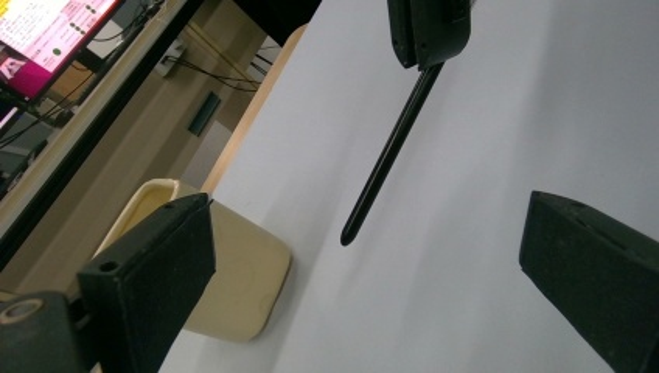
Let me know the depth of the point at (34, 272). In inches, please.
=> ~43.5 inches
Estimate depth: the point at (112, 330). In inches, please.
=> ~2.3 inches
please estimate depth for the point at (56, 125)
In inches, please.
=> ~49.0 inches
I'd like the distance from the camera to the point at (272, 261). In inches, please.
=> ~9.8 inches
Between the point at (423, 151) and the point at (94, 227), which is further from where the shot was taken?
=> the point at (94, 227)
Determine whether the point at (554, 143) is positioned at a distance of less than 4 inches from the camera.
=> no
